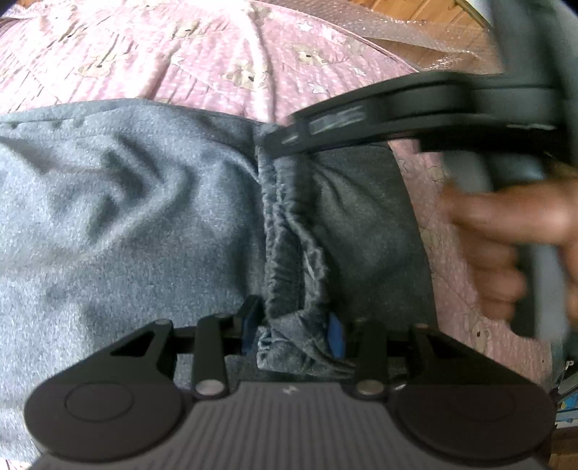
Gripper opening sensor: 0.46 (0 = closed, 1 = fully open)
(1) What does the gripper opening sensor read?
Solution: The gripper opening sensor reads 0.46.
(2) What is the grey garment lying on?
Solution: The grey garment is lying on a pink printed bedspread.
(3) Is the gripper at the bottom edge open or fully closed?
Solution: It is partly open, with its fingers apart.
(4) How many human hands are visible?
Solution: One human hand is visible.
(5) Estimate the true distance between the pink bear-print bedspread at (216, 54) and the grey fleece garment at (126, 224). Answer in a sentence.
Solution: Measured point to point, the pink bear-print bedspread at (216, 54) and the grey fleece garment at (126, 224) are 226 millimeters apart.
